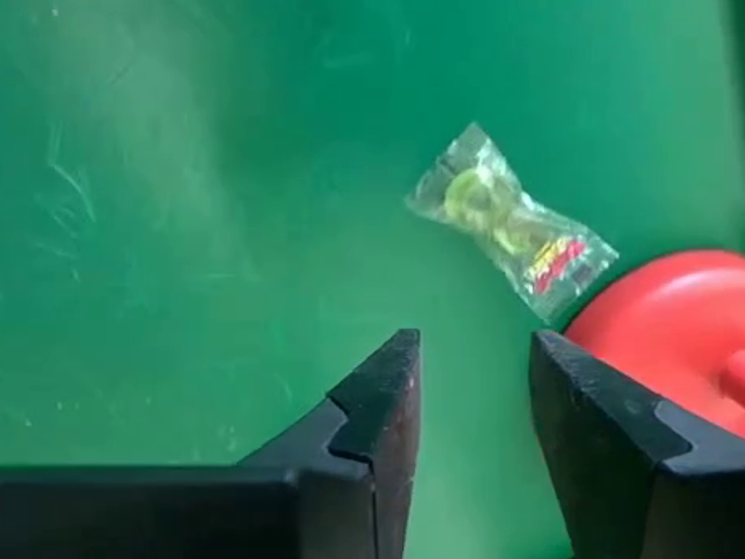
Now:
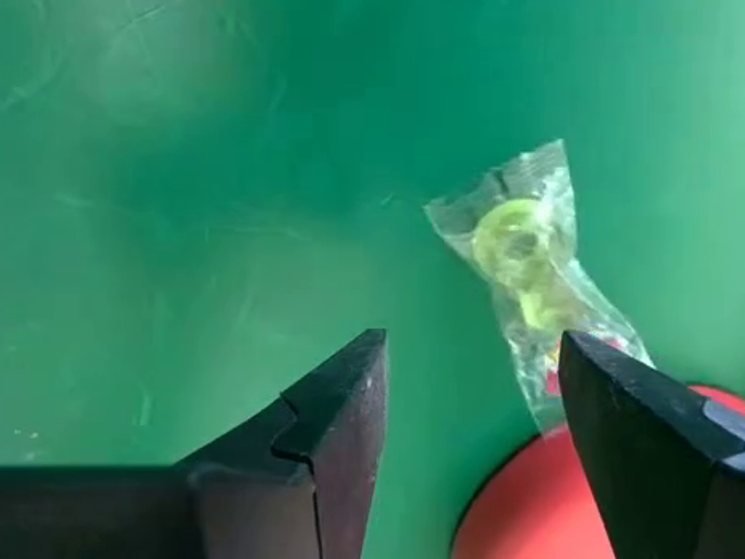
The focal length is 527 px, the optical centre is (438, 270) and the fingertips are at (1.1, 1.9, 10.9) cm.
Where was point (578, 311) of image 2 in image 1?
[541, 229]
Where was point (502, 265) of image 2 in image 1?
[471, 218]
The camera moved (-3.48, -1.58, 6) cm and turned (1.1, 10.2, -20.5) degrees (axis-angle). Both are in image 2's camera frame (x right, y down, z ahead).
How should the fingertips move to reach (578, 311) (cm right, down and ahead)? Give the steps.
Same point in image 1: (541, 229)
Lens distortion: small
Without the rotation = (541, 229) rotated by (-1.1, -10.2, 20.5) degrees = (454, 261)
Parallax in x = 454 − 578 = -124 px
Pixels from centre = 454 − 438 = 16 px
Depth = (focal length × move right − pixels from centre × move ahead) ÷ parallax = (527 × (-3.48) − 16 × 6) ÷ (-124) = (-1833.96 − 96) ÷ (-124) = -1929.96 ÷ (-124) = 15.6 cm
Right of the camera = (x − centre x) × depth ÷ focal length = (578 − 438) × 15.6 ÷ 527 = 4.1 cm
Down from the camera = (y − centre y) × depth ÷ focal length = (311 − 270) × 15.6 ÷ 527 = 1.2 cm
From the fingertips = (right, down, depth) − fingertips = (4.1, 1.2, 15.6) − (1.1, 1.9, 10.9) = (3.0, -0.7, 4.7) cm
Between the fingers? no
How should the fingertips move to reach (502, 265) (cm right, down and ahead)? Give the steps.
Same point in image 1: (471, 218)
Lens distortion: small
Without the rotation = (471, 218) rotated by (-1.1, -10.2, 20.5) degrees = (393, 226)
Parallax in x = 393 − 502 = -109 px
Pixels from centre = 393 − 438 = -45 px
Depth = (focal length × move right − pixels from centre × move ahead) ÷ parallax = (527 × (-3.48) − (-45) × 6) ÷ (-109) = (-1833.96 − (-270)) ÷ (-109) = -1563.96 ÷ (-109) = 14.3 cm
Right of the camera = (x − centre x) × depth ÷ focal length = (502 − 438) × 14.3 ÷ 527 = 1.7 cm
Down from the camera = (y − centre y) × depth ÷ focal length = (265 − 270) × 14.3 ÷ 527 = -0.1 cm
From the fingertips = (right, down, depth) − fingertips = (1.7, -0.1, 14.3) − (1.1, 1.9, 10.9) = (0.6, -2.0, 3.4) cm
Between the fingers? no
